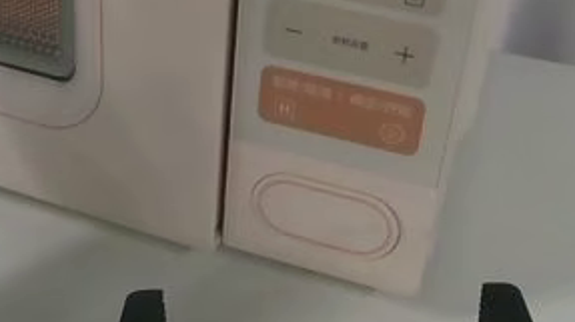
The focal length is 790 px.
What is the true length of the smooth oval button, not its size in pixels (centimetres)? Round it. about 6 centimetres
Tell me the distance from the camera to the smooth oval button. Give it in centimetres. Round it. about 30 centimetres
